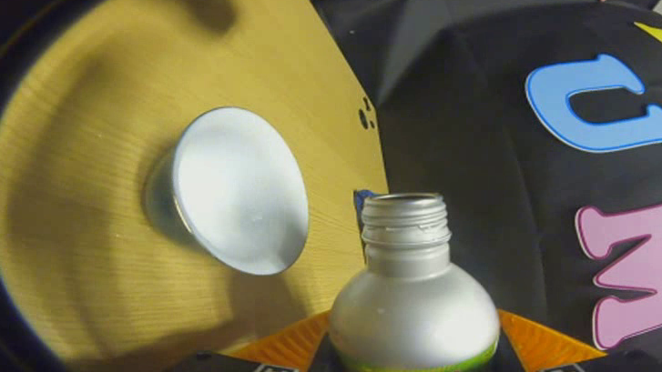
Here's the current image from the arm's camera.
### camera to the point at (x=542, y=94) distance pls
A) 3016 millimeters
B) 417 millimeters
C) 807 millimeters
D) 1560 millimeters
B

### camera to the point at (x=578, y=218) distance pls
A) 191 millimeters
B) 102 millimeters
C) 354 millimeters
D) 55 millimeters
C

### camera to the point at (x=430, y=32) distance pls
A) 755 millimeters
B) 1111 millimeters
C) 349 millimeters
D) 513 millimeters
D

